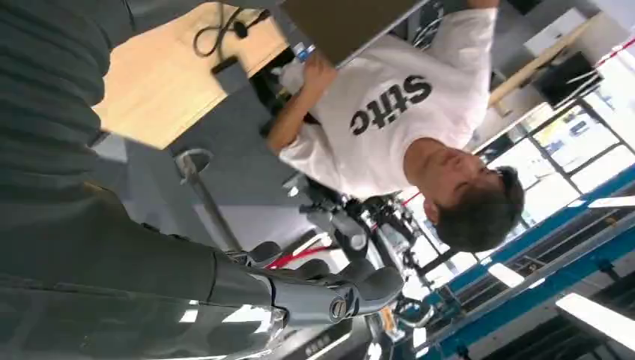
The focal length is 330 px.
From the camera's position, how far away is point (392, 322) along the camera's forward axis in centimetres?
201.1

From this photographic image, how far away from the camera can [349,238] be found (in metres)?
1.878

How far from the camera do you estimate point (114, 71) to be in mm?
448

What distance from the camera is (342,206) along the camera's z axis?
2040 millimetres

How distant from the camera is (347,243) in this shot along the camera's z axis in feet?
6.285

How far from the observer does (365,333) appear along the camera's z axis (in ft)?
22.208
